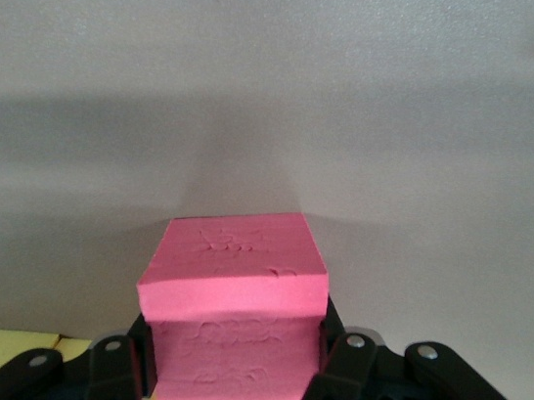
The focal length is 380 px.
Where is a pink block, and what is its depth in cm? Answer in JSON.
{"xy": [235, 287], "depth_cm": 12.2}
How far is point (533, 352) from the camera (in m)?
0.20
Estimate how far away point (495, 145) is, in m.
0.17
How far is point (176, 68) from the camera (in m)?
0.16
